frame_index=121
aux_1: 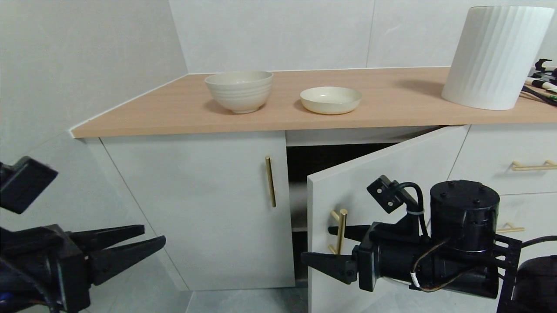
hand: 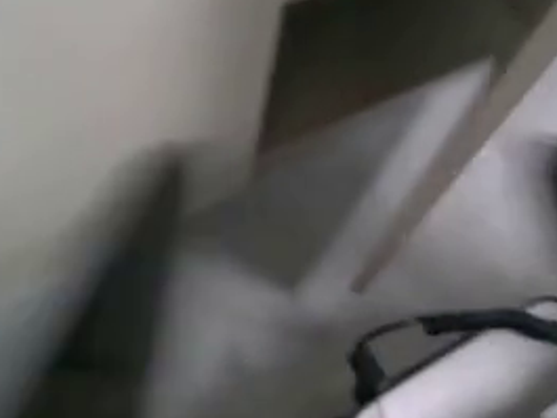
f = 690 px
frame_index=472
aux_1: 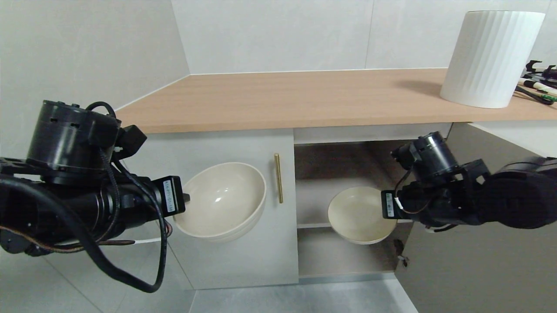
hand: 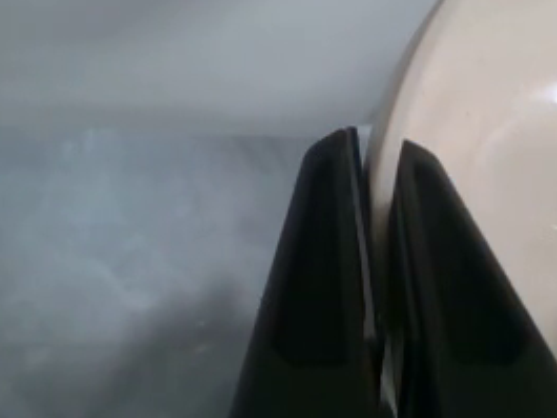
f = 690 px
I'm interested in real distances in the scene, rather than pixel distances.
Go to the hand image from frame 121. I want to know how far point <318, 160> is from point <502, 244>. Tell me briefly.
The distance separating point <318, 160> and point <502, 244> is roughly 27.5 centimetres.
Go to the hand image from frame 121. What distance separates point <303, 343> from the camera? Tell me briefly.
The range from the camera to point <303, 343> is 83.6 centimetres.
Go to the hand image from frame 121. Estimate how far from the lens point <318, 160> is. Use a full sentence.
From where the picture was taken, point <318, 160> is about 92.0 centimetres away.
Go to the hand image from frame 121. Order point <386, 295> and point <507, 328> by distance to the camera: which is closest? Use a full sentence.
Between point <386, 295> and point <507, 328>, the lens is nearest to point <507, 328>.
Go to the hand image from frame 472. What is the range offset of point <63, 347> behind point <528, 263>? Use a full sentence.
Point <63, 347> sits deeper in the scene than point <528, 263>, by 60.0 centimetres.
